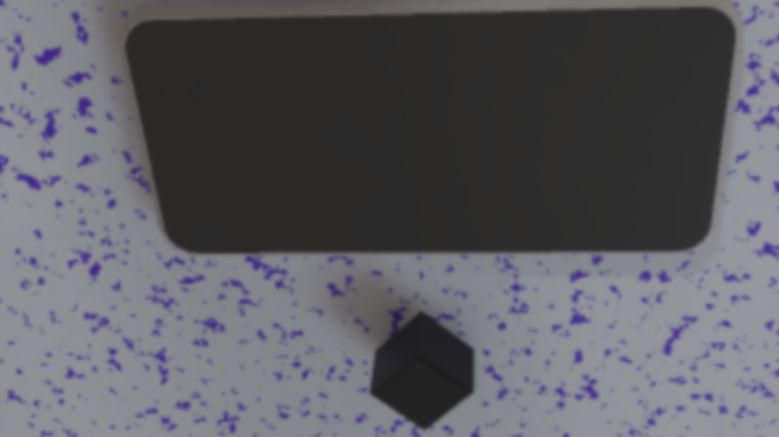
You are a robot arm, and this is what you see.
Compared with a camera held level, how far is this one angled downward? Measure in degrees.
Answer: 57
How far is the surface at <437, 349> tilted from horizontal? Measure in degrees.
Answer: 90
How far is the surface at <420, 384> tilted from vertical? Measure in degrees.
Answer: 90
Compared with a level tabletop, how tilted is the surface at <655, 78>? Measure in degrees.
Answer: 0
